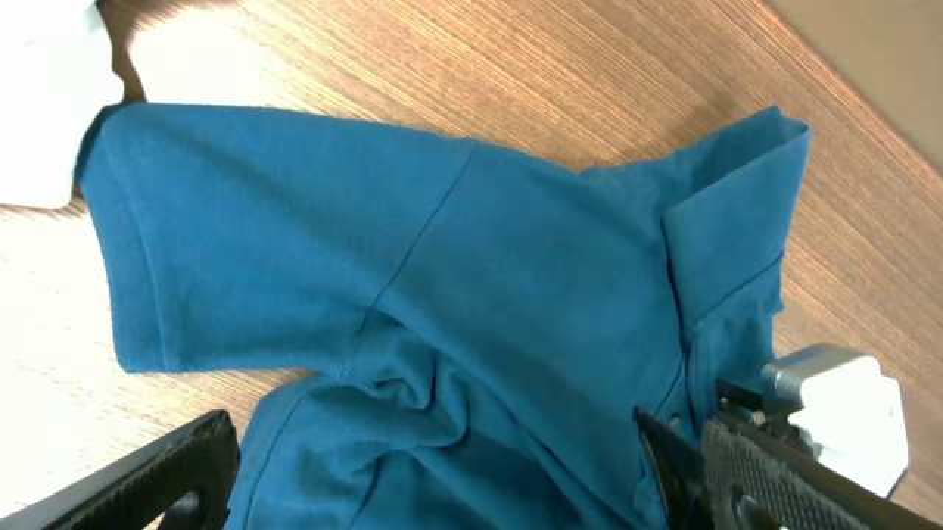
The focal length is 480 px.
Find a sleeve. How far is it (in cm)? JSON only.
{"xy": [263, 206], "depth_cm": 24.3}
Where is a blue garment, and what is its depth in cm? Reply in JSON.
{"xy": [509, 296], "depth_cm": 28.3}
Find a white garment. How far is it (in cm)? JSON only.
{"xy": [61, 83], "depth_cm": 22.6}
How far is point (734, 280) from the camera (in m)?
0.30
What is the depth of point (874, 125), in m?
0.39
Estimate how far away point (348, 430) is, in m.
0.24
